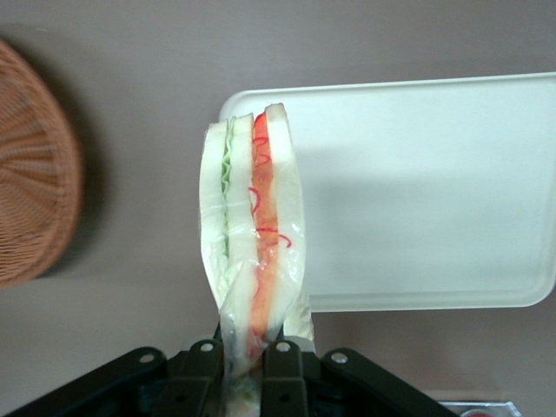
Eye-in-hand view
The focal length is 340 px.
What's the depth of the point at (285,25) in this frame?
34.3cm

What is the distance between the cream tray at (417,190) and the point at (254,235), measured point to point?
28.9cm

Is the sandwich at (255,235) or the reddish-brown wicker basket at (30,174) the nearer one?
the sandwich

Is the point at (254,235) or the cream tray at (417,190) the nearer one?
the point at (254,235)

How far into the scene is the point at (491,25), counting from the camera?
33.2cm

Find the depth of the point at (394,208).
38.7cm

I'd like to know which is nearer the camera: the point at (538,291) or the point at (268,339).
the point at (268,339)

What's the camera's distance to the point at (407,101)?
35.5cm

